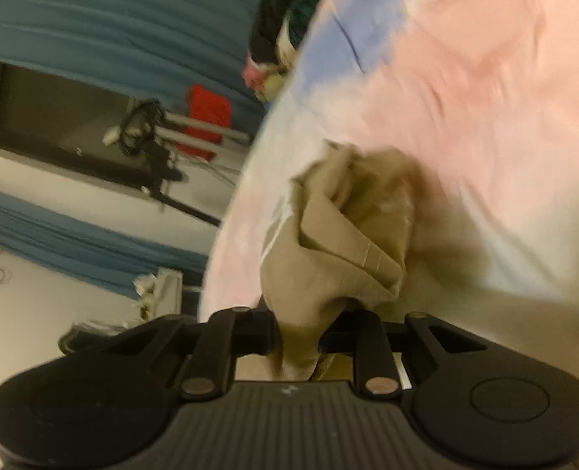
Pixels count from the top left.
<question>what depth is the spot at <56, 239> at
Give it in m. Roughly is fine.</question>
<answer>Around 1.71 m.</answer>
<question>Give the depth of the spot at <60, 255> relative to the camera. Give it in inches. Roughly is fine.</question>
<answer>Somewhere near 70 in.</answer>
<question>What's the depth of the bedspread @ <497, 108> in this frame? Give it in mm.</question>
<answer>Its depth is about 163 mm.</answer>
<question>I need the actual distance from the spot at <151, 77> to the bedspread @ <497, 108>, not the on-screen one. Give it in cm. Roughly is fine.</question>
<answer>It's about 160 cm.</answer>
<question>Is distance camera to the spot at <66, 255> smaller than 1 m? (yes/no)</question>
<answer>no</answer>
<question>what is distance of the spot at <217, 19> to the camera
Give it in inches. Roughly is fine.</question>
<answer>Its depth is about 49 in.</answer>
